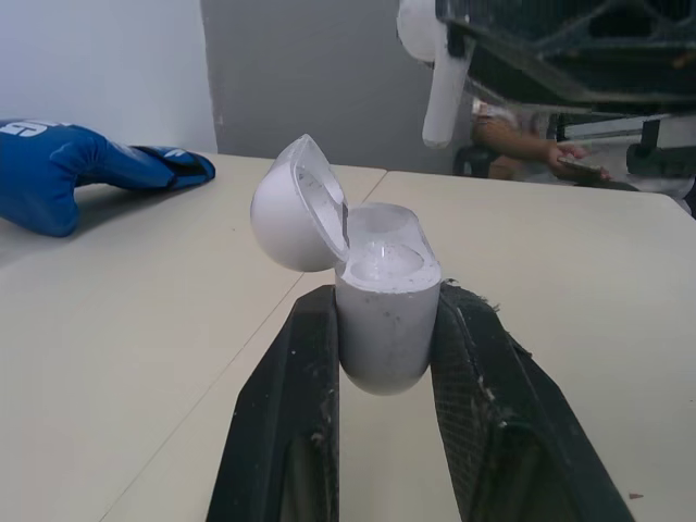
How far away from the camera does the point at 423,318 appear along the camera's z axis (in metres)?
0.079

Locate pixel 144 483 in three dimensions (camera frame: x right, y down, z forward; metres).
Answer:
(-0.092, 0.100, 0.188)

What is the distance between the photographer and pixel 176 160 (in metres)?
0.531

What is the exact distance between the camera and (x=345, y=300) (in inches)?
3.14

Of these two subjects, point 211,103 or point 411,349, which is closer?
point 411,349

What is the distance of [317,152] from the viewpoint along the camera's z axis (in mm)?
90

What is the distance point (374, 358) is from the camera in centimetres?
8.2

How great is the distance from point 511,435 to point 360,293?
33 millimetres

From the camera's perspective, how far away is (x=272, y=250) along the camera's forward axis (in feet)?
0.259

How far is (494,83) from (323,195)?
0.129 feet

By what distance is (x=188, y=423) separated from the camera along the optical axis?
0.217m

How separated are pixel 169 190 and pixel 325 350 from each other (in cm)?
55.9

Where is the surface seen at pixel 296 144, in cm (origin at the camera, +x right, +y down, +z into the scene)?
(-1.1, -2.4, 8.6)

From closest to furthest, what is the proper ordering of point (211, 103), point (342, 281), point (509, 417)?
point (509, 417), point (342, 281), point (211, 103)

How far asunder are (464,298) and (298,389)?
0.037m

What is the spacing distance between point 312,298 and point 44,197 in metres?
0.395

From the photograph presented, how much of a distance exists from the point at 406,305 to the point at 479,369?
1.7cm

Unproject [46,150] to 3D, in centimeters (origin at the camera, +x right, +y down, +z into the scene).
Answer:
(-26.4, -9.6, 36.5)

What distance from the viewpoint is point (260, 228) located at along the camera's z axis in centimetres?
7.7

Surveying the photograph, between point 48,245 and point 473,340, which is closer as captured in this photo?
point 473,340

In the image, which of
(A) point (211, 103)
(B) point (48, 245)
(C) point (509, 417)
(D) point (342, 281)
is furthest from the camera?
(A) point (211, 103)

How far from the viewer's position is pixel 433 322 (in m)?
0.083

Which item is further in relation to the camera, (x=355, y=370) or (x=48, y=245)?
(x=48, y=245)
